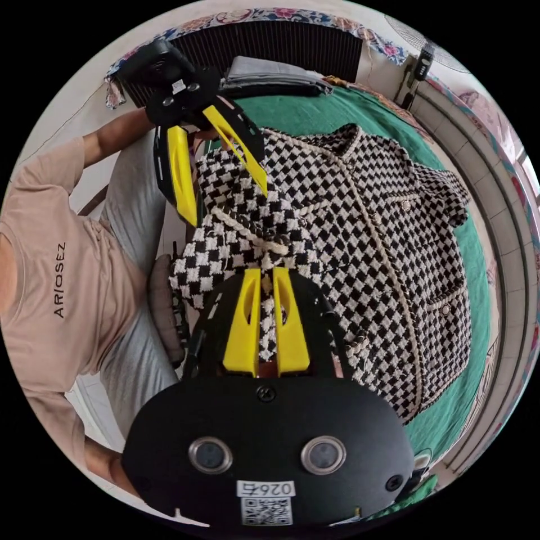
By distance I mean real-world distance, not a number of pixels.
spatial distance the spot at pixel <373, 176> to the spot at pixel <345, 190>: 103 mm.
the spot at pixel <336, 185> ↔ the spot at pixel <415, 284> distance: 263 mm.
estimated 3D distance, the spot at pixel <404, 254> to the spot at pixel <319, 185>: 229 mm.
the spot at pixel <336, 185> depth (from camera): 284 mm.
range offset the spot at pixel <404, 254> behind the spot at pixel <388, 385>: 52 mm.
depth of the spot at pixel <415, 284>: 246 mm.
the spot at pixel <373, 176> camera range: 286 mm.
